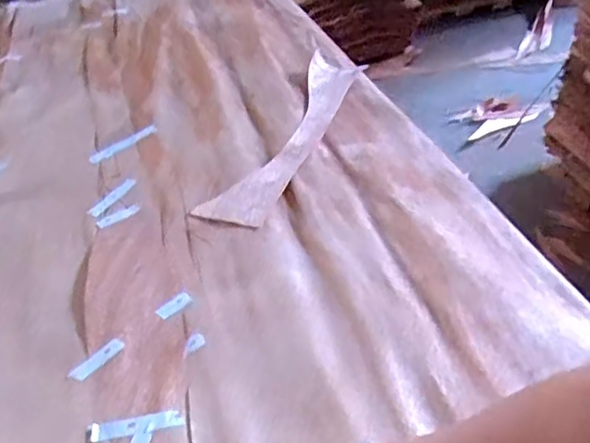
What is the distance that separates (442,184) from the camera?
667 mm

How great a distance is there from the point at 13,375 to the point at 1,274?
121 mm

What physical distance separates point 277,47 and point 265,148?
246 millimetres

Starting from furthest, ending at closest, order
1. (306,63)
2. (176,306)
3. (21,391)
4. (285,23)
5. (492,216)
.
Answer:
1. (285,23)
2. (306,63)
3. (492,216)
4. (176,306)
5. (21,391)

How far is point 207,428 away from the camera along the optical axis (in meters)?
0.44

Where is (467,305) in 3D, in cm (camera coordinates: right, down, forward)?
(14.5, 7.1, 52.5)

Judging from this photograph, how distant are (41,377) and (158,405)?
98 mm

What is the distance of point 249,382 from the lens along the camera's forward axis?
0.47m

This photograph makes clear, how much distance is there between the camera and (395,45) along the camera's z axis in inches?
89.82

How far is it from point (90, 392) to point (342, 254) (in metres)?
0.24

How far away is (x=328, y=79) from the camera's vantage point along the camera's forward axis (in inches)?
32.26

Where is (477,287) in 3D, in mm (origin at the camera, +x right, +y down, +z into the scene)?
(158, 57, 537)

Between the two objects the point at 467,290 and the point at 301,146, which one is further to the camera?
the point at 301,146

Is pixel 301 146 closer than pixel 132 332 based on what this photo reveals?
No

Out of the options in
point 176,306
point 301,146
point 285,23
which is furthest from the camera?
point 285,23

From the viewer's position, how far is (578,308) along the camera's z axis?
21.27 inches

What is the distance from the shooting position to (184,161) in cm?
68.0

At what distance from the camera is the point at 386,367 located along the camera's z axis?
18.84 inches

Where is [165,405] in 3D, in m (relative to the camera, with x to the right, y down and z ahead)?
(-0.095, 0.135, 0.456)

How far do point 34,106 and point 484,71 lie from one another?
1.94 m

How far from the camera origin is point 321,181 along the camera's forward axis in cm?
65.5

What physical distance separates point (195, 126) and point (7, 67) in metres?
0.35
